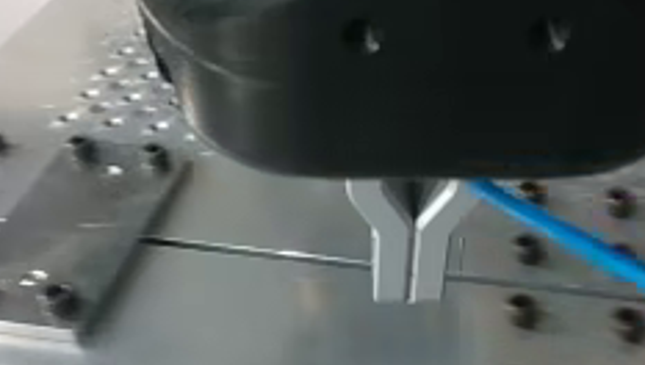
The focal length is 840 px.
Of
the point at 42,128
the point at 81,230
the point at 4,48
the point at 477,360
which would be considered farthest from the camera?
the point at 4,48

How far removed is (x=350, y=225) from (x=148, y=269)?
0.230 feet

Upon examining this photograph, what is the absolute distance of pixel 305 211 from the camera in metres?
0.30

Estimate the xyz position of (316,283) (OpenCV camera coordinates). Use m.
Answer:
(-0.002, 0.033, 0.269)

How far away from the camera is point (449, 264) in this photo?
27.3 centimetres

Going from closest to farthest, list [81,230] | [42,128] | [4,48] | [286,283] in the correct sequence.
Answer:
[286,283]
[81,230]
[42,128]
[4,48]

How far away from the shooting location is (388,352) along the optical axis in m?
0.24

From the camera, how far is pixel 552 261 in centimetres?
27.1

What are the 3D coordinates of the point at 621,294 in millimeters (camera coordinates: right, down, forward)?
(93, 35, 258)

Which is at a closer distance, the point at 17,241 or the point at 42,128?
the point at 17,241

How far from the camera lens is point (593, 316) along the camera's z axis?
25.0cm

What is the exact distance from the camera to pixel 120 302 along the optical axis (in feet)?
0.88

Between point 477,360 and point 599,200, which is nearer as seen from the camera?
point 477,360

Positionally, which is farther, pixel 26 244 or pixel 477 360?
pixel 26 244

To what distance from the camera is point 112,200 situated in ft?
1.00

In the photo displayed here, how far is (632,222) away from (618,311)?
0.162ft

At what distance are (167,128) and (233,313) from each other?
0.382 feet

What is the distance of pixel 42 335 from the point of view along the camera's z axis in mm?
255

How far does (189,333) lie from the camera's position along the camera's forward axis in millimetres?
254

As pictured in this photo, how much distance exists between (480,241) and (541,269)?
0.02m

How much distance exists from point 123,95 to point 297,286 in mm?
151

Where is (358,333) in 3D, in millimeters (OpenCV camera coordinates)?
(11, 45, 250)

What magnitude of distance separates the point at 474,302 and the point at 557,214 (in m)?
0.06
